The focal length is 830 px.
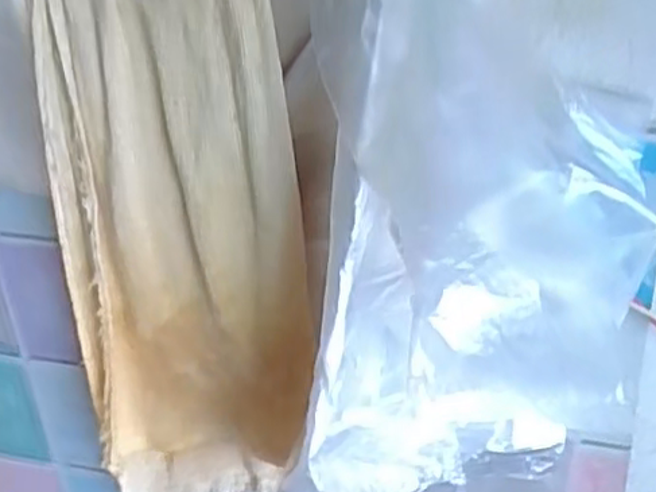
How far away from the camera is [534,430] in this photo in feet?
1.519

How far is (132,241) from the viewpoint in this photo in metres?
0.531

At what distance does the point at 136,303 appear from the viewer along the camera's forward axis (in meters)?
0.546

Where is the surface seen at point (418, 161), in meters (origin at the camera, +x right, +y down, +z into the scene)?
(0.043, -0.038, 0.387)

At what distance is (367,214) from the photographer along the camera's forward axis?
0.408 m

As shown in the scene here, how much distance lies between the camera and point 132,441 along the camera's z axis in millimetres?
582

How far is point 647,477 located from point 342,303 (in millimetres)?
237

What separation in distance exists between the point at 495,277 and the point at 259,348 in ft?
0.725

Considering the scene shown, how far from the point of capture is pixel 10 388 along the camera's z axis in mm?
696

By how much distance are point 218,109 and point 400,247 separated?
0.132 metres

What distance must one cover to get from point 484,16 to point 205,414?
325mm

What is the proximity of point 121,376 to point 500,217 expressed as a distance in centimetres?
30.6

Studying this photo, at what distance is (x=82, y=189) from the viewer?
20.14 inches

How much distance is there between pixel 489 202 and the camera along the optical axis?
1.231 ft

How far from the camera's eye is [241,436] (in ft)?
1.837

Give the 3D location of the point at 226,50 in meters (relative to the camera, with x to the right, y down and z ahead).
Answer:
(-0.049, -0.097, 0.450)

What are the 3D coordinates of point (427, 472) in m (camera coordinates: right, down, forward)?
(0.057, 0.130, 0.463)

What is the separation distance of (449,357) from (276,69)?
0.195 metres
